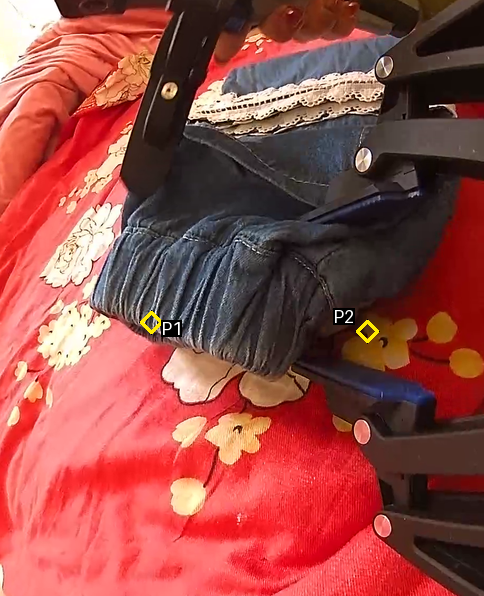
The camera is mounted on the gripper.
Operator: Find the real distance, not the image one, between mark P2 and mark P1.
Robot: 3.1 inches.
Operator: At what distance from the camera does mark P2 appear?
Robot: 4.6 inches.
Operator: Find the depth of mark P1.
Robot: 4.3 inches.
